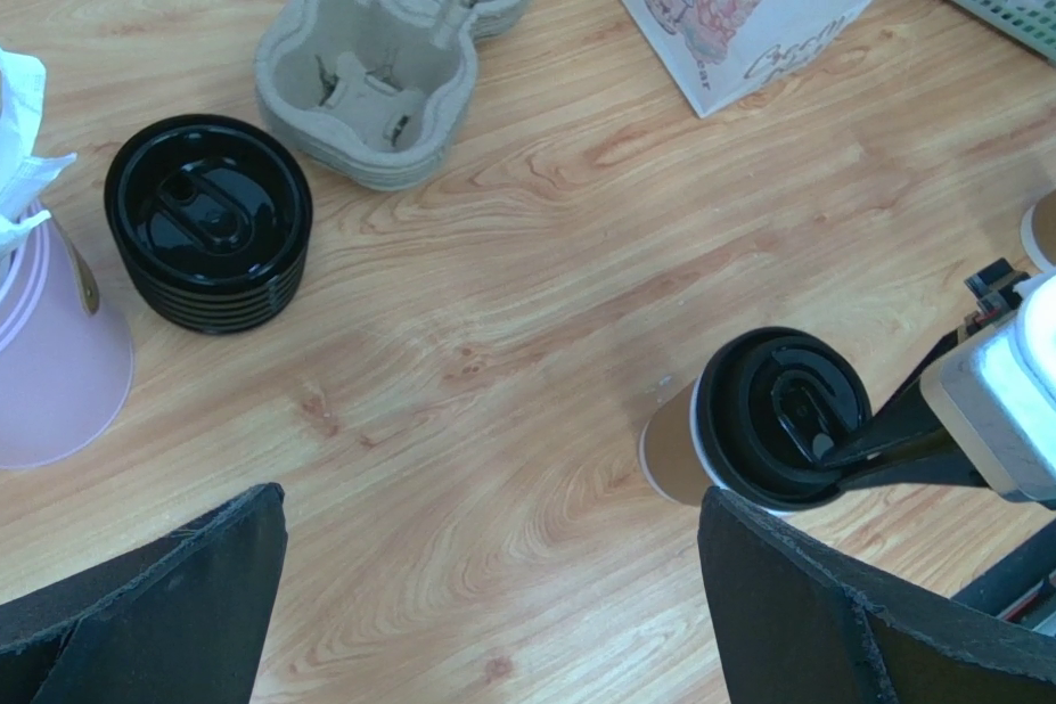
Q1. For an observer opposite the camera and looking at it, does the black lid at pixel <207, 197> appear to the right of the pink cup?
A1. no

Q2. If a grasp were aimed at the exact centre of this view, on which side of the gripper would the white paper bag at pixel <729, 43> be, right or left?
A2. right

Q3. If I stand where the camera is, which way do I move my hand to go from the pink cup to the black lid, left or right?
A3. right

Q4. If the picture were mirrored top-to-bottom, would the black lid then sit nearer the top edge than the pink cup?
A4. no

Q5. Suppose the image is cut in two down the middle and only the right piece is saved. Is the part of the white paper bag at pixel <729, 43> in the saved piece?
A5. yes

